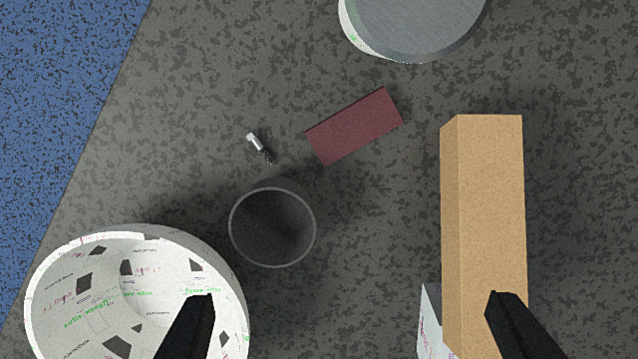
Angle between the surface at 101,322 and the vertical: 33 degrees
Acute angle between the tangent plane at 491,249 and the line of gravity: 66 degrees
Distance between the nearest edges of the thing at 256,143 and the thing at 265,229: 0.010 m
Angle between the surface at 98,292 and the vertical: 36 degrees
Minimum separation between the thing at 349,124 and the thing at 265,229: 0.023 m
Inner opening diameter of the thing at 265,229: 0.059 m
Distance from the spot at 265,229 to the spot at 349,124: 0.110 m
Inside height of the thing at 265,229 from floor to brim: 0.042 m
